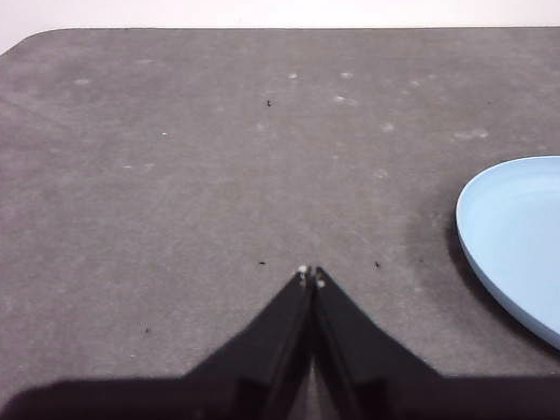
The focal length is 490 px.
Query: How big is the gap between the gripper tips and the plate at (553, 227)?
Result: 27.0 centimetres
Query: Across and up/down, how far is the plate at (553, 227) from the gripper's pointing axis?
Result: right 16.9 centimetres, then down 7.5 centimetres
